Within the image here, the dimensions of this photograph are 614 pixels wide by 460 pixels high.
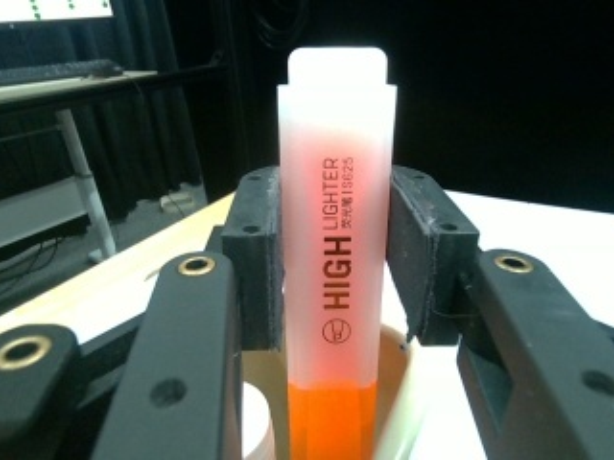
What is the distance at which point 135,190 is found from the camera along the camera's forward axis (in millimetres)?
2066

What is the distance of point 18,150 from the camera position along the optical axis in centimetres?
141.6

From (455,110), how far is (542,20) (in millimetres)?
224

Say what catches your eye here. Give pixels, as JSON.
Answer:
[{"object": "orange highlighter", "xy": [336, 230]}, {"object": "cream-coloured holder cup", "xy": [394, 382]}]

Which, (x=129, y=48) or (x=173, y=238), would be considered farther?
(x=129, y=48)

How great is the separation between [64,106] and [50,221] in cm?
74.7

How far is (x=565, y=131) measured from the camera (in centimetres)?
80.3

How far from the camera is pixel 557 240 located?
36.6 centimetres

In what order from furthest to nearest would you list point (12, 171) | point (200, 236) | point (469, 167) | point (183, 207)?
1. point (183, 207)
2. point (12, 171)
3. point (469, 167)
4. point (200, 236)

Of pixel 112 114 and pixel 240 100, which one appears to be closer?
pixel 240 100

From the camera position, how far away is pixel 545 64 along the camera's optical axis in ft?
2.53

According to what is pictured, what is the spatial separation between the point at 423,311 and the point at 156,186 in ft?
7.34

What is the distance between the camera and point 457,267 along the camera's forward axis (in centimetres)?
7.8

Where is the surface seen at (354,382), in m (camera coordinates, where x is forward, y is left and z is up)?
(0.109, -0.012, -0.040)

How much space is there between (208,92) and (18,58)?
78.3 cm

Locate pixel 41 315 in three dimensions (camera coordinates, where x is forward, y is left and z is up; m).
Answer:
(0.332, 0.212, -0.068)

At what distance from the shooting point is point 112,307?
31.9 centimetres

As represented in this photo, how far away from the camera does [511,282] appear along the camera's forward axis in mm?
69
